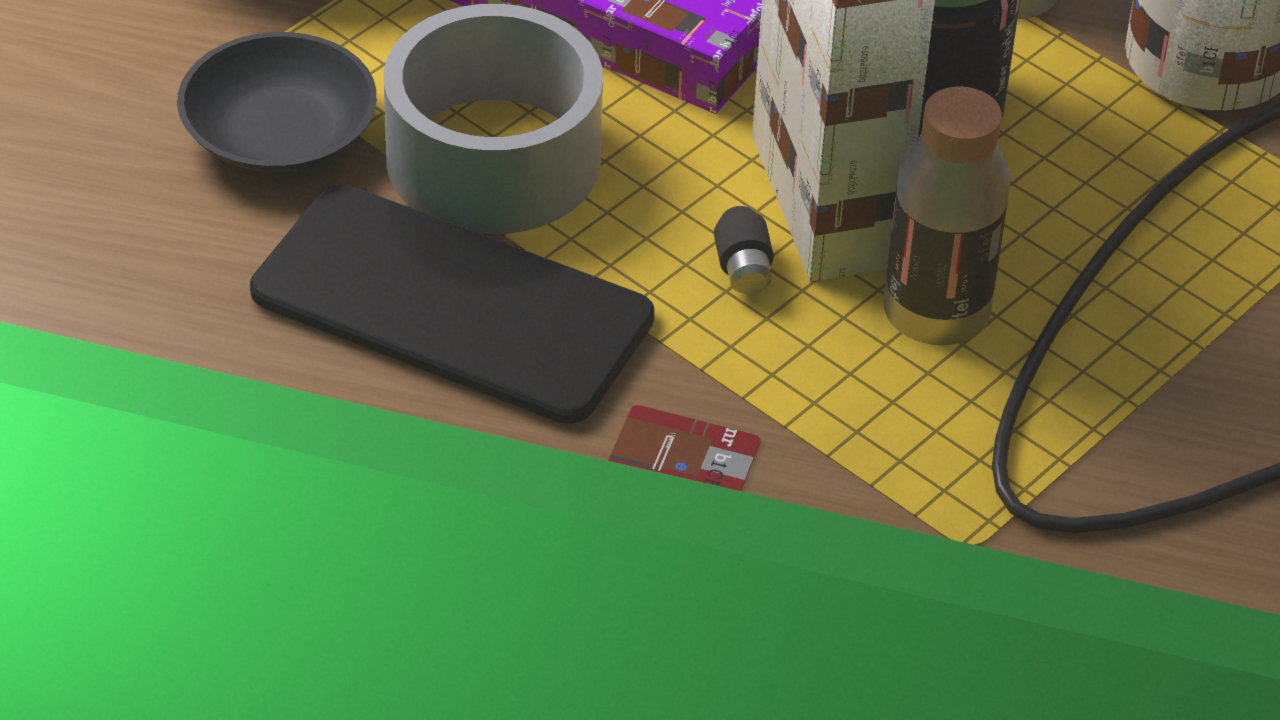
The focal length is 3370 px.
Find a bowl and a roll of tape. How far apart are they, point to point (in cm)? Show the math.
Bowl: at (277, 101), depth ≈ 145.6 cm
Roll of tape: at (493, 70), depth ≈ 145.5 cm
Difference across the image ≈ 9.4 cm
Depth difference = 145.6 - 145.5 = 0.1 cm
Straight-line distance = sqrt(difference across the image^2 + depth difference^2) = sqrt(9.4^2 + 0.1^2) = 9.4 cm
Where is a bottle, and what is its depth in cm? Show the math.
Pixel: (948, 221)
Opposite edges: (894, 208), (1004, 223)
Size in pixels = sqrt((1004 - 894)^2 + (223 - 208)^2) = 111 px
Real size ≈ 4.4 cm
Depth = focal length * real size / size in pixels = 3370 * 4.4 / 111 = 133.6 cm
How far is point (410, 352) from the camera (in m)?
1.351
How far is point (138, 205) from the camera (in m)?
1.416
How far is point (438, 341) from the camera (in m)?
1.354
